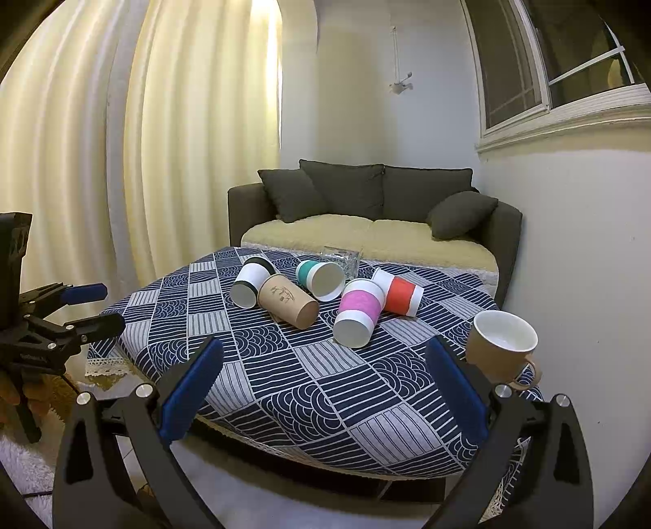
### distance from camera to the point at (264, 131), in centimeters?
I'd estimate 158.7 cm.

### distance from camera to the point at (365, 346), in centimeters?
I'd estimate 34.8 cm.

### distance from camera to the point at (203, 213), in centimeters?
I'd estimate 120.9 cm.

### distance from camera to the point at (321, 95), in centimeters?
I'd estimate 143.4 cm.

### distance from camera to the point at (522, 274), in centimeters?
I'd estimate 74.4 cm.

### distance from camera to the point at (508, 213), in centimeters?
I'd estimate 76.8 cm.

